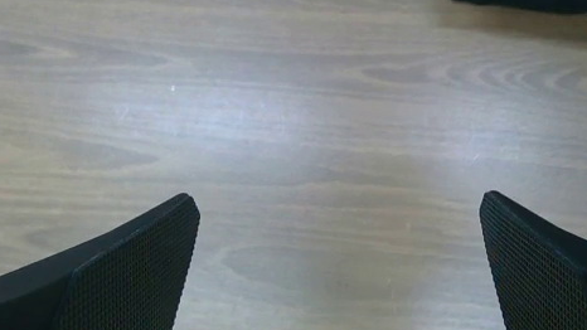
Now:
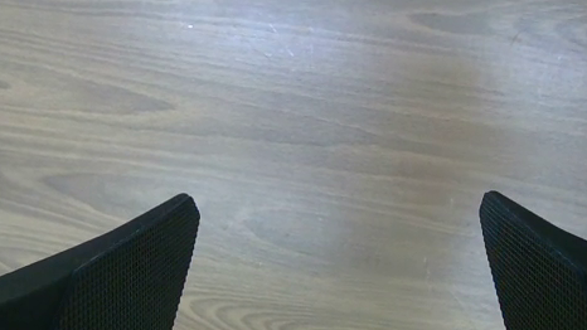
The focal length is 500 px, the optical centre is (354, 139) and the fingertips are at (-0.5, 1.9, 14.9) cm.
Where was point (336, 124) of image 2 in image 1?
[304, 165]
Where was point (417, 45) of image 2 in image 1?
[370, 95]
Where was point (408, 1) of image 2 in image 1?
[360, 59]
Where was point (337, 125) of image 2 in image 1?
[304, 166]
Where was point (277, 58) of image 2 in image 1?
[251, 111]
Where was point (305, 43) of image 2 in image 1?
[275, 97]
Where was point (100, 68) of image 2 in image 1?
[88, 129]
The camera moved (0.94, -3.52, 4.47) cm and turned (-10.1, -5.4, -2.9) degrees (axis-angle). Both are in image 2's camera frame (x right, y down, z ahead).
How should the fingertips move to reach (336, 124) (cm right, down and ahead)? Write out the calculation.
Same point in image 1: (304, 165)
Lens distortion: small
Without the rotation = (304, 165) rotated by (10.1, 5.4, 2.9) degrees = (352, 75)
Parallax in y = 75 − 124 = -49 px
Pixels from centre = 75 − 139 = -64 px
Depth = (focal length × move down − pixels from centre × move ahead) / parallax = (500 × (-3.52) − (-64) × 4.47) / (-49) = (-1760 − (-286.08)) / (-49) = -1473.92 / (-49) = 30.1 cm
Right of the camera = (x − centre x) × depth / focal length = (336 − 354) × 30.1 / 500 = -1.1 cm
Down from the camera = (y − centre y) × depth / focal length = (124 − 139) × 30.1 / 500 = -0.9 cm
From the fingertips = (right, down, depth) − fingertips = (-1.1, -0.9, 30.1) − (-0.5, 1.9, 14.9) = (-0.6, -2.8, 15.2) cm
Would the fingertips close on that exact spot? no
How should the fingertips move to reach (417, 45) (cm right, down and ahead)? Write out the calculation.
Same point in image 1: (370, 95)
Lens distortion: small
Without the rotation = (370, 95) rotated by (10.1, 5.4, 2.9) degrees = (423, 5)
Parallax in y = 5 − 45 = -40 px
Pixels from centre = 5 − 139 = -134 px
Depth = (focal length × move down − pixels from centre × move ahead) / parallax = (500 × (-3.52) − (-134) × 4.47) / (-40) = (-1760 − (-598.98)) / (-40) = -1161.02 / (-40) = 29.0 cm
Right of the camera = (x − centre x) × depth / focal length = (417 − 354) × 29.0 / 500 = 3.7 cm
Down from the camera = (y − centre y) × depth / focal length = (45 − 139) × 29.0 / 500 = -5.5 cm
From the fingertips = (right, down, depth) − fingertips = (3.7, -5.5, 29.0) − (-0.5, 1.9, 14.9) = (4.2, -7.4, 14.1) cm
Would the fingertips close on that exact spot? no
